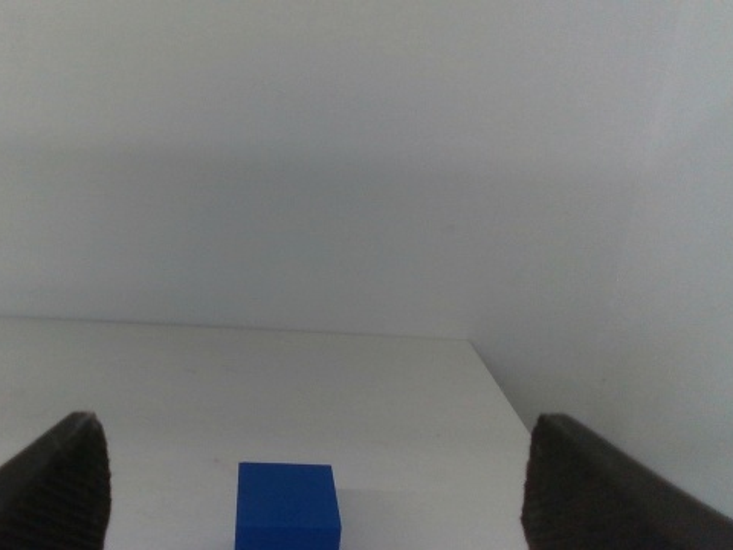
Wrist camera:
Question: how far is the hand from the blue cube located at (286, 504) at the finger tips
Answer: 9.3 inches

